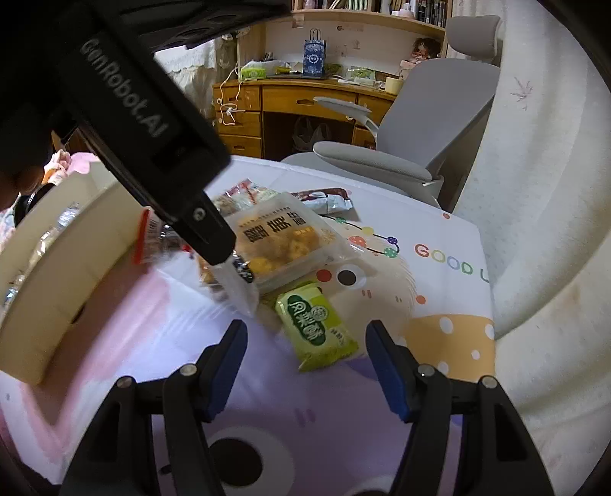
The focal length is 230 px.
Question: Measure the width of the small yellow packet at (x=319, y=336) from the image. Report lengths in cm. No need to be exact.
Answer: 4 centimeters or so.

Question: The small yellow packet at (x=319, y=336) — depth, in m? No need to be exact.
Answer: Close to 0.16 meters.

